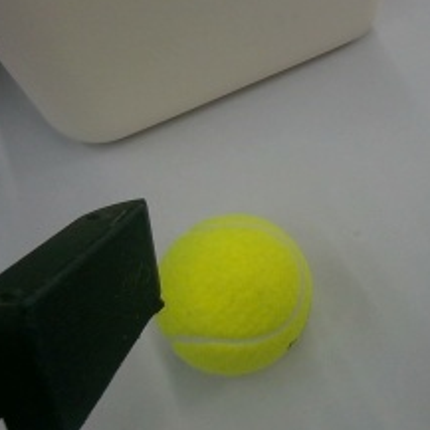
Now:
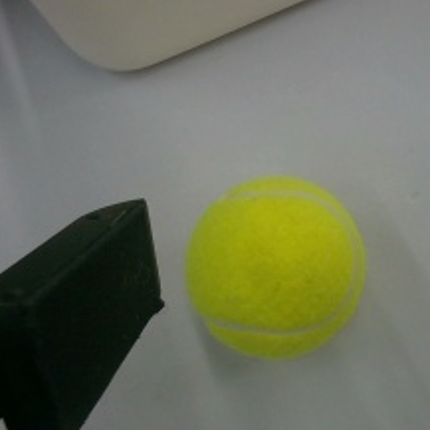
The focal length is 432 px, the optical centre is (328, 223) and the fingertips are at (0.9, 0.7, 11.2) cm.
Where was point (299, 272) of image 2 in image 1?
[251, 285]
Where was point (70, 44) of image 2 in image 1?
[49, 119]
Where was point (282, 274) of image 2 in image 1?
[236, 287]
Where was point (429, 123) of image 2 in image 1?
[369, 174]
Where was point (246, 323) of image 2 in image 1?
[206, 335]
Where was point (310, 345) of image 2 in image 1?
[264, 358]
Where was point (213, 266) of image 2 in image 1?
[176, 286]
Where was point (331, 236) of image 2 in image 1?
[279, 257]
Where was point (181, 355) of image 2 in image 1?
[147, 387]
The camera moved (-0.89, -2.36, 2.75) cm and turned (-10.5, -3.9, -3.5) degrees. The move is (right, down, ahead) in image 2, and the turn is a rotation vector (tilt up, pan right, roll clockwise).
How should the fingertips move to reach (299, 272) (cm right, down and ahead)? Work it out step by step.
Match in image 1: (251, 285)
Lens distortion: small
Corrected for the turn = (251, 285) rotated by (10.5, 3.9, 3.5) degrees = (280, 201)
Shift in y = 201 − 272 = -71 px
Pixels from centre = 201 − 223 = -22 px
Depth = (focal length × move down − pixels from centre × move ahead) / shift = (432 × (-2.36) − (-22) × 2.75) / (-71) = (-1019.52 − (-60.5)) / (-71) = -959.02 / (-71) = 13.5 cm
Right of the camera = (x − centre x) × depth / focal length = (299 − 328) × 13.5 / 432 = -0.9 cm
Down from the camera = (y − centre y) × depth / focal length = (272 − 223) × 13.5 / 432 = 1.5 cm
Offset = (right, down, depth) − fingertips = (-0.9, 1.5, 13.5) − (0.9, 0.7, 11.2) = (-1.8, 0.8, 2.3) cm
Is that point where the fingertips would close? no
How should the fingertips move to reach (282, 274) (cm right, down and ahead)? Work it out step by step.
Match in image 1: (236, 287)
Lens distortion: small
Corrected for the turn = (236, 287) rotated by (10.5, 3.9, 3.5) degrees = (266, 202)
Shift in y = 202 − 274 = -72 px
Pixels from centre = 202 − 223 = -21 px
Depth = (focal length × move down − pixels from centre × move ahead) / shift = (432 × (-2.36) − (-21) × 2.75) / (-72) = (-1019.52 − (-57.75)) / (-72) = -961.77 / (-72) = 13.4 cm
Right of the camera = (x − centre x) × depth / focal length = (282 − 328) × 13.4 / 432 = -1.4 cm
Down from the camera = (y − centre y) × depth / focal length = (274 − 223) × 13.4 / 432 = 1.6 cm
Offset = (right, down, depth) − fingertips = (-1.4, 1.6, 13.4) − (0.9, 0.7, 11.2) = (-2.3, 0.9, 2.2) cm
Is that point where the fingertips would close? no
